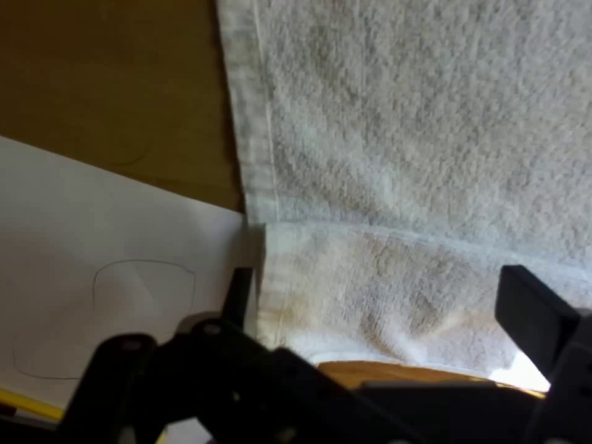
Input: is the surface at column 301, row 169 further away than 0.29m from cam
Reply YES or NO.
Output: NO.
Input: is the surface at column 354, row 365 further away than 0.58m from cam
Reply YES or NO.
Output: NO.
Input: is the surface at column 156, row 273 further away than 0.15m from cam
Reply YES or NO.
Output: YES.
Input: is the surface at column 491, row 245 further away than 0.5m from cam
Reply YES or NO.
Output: NO.
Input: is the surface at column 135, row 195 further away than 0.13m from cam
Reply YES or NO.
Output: YES.
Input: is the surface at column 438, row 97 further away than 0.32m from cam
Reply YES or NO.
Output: NO.
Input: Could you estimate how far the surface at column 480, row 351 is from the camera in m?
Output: About 0.262m from the camera.
